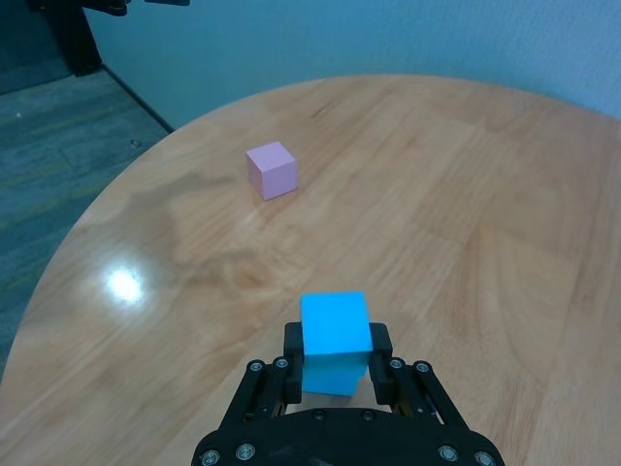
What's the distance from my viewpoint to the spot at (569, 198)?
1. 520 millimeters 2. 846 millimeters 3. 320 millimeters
3.
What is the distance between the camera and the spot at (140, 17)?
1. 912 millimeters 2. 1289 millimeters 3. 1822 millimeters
2.
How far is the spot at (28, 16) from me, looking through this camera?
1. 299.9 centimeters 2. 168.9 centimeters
2.
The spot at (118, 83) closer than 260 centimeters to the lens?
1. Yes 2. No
1.
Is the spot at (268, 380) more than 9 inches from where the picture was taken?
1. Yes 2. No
2.
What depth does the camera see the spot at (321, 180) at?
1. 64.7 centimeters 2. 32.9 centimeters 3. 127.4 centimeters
2.
